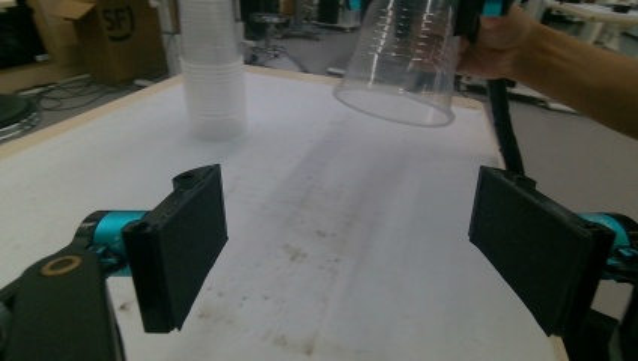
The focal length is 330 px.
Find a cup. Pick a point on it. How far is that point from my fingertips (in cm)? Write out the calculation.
Where the fingertips would meet: at (347, 202), depth ~ 11.4 cm
Cup: at (394, 86), depth ~ 15.6 cm
Forward = object depth - fingertip depth = 15.6 - 11.4 = 4.2 cm
Right of the fingertips ~ 2.7 cm
Down from the fingertips ~ -5.3 cm
Total distance = sqrt(forward**2 + right**2 + down**2) = sqrt(4.2**2 + 2.7**2 + (-5.3)**2) = 7.3 cm
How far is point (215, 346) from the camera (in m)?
0.188
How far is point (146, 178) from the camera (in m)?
0.322
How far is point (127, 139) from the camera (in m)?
0.384
